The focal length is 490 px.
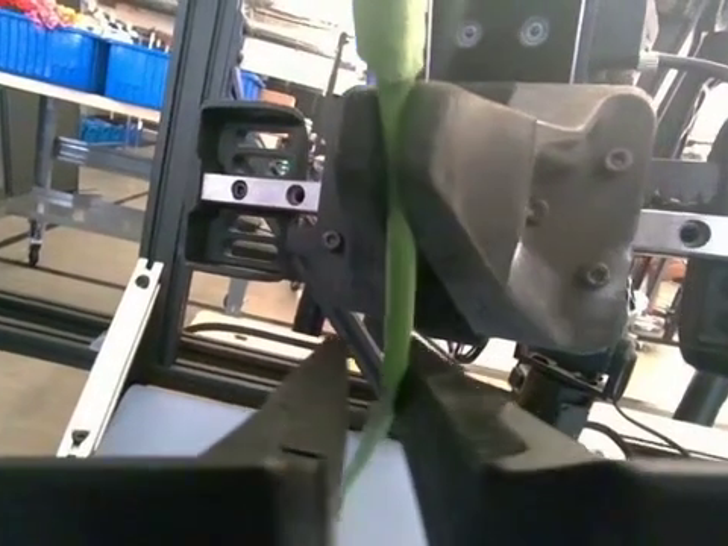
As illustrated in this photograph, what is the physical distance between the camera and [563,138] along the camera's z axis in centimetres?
10.1

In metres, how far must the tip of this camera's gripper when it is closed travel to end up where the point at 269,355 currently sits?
0.384

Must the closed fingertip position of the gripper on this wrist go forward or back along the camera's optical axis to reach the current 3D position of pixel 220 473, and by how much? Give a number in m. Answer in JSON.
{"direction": "back", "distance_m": 0.076}

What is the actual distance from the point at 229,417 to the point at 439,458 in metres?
0.344

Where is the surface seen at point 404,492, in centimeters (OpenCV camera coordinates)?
(2.9, 16.2, 36.3)

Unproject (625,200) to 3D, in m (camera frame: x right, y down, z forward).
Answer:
(0.053, -0.015, 0.103)

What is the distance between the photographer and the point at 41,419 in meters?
1.539

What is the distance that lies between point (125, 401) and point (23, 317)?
0.146 m

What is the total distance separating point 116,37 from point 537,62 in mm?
2051

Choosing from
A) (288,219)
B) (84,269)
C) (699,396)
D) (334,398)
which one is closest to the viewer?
(334,398)

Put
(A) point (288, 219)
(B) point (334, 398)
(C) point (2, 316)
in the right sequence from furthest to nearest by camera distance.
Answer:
(C) point (2, 316)
(A) point (288, 219)
(B) point (334, 398)

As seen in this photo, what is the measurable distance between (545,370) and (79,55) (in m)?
1.918

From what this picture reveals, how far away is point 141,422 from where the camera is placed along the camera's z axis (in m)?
0.349

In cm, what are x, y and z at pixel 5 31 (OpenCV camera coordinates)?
(-127.2, -85.9, 162.6)

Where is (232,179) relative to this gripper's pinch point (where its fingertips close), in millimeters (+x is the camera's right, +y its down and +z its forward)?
(-43, -48, 41)

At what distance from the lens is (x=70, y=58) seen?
5.493ft

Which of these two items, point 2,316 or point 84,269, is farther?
point 84,269

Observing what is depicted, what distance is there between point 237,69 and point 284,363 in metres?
0.261

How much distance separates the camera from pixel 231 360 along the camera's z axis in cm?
45.0

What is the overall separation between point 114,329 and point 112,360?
0.023 meters

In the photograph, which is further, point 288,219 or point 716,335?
point 288,219

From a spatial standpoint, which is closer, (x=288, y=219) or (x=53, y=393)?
(x=288, y=219)

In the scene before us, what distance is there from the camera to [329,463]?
0.203 ft

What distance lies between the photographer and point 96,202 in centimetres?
251.4

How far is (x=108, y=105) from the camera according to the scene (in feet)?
5.804

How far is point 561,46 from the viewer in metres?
0.141

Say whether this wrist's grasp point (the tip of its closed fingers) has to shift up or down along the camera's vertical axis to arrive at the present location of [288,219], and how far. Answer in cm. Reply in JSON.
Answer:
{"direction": "up", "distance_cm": 3.6}
